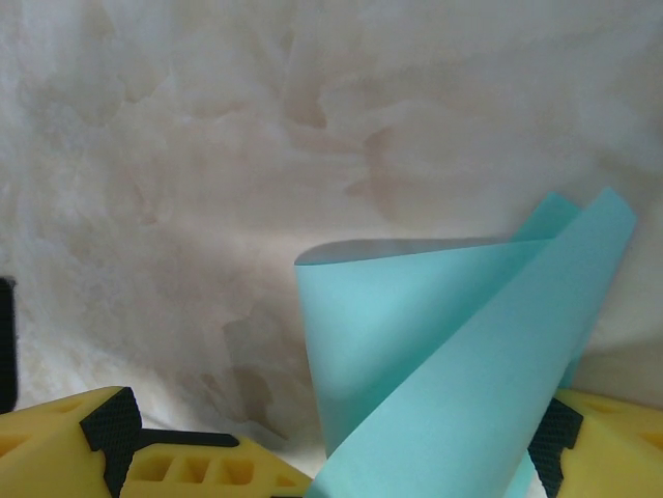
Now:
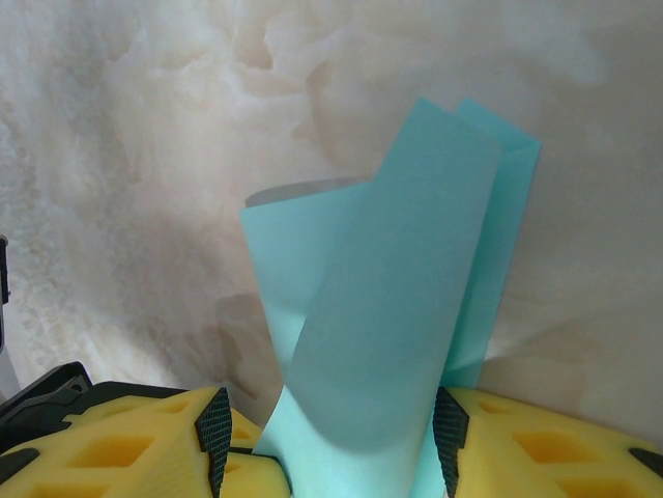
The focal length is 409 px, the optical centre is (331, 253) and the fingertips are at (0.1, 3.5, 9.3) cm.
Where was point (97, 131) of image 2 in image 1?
[105, 169]
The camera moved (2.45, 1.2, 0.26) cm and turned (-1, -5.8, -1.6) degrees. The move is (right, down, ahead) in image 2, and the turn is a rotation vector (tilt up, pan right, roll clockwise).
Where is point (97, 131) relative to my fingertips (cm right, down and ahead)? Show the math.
Same point in image 1: (105, 169)
Lens distortion: small
Corrected for the turn = (105, 169) rotated by (1, 5.8, 1.6) degrees = (158, 160)
Parallax in x = 158 - 97 = 61 px
Pixels from centre = 158 - 331 = -173 px
Depth = (focal length · move right - pixels from centre · move ahead) / parallax = (409 · 2.45 - (-173) · 0.26) / 61 = (1002.05 - (-44.98)) / 61 = 1047.03 / 61 = 17.2 cm
Right of the camera = (x - centre x) · depth / focal length = (97 - 331) · 17.2 / 409 = -9.8 cm
Down from the camera = (y - centre y) · depth / focal length = (131 - 253) · 17.2 / 409 = -5.1 cm
Offset = (right, down, depth) - fingertips = (-9.8, -5.1, 17.2) - (0.1, 3.5, 9.3) = (-9.9, -8.6, 7.9) cm
Between the fingers? no
